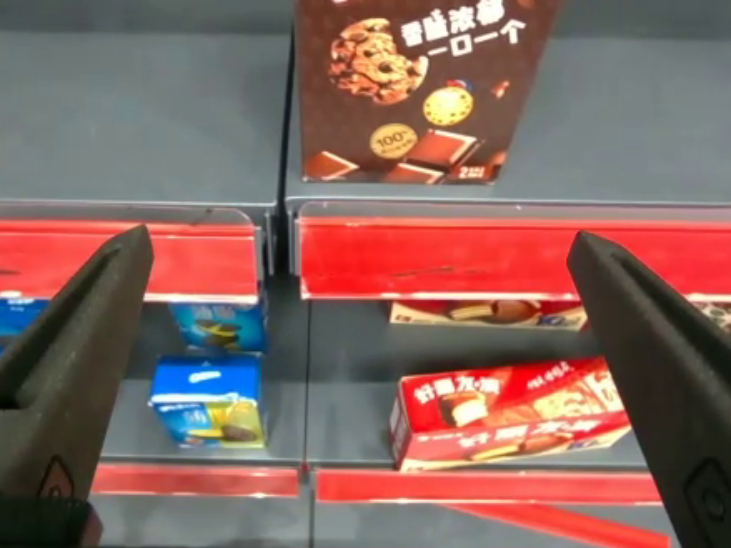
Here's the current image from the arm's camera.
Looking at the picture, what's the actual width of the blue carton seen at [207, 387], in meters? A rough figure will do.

About 0.10 meters, judging by the image.

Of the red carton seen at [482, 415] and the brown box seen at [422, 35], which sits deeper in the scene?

It's the red carton.

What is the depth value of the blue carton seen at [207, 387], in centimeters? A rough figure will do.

49 centimeters or so.

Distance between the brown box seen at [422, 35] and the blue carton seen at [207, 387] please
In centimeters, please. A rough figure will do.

It comes to 38 centimeters.

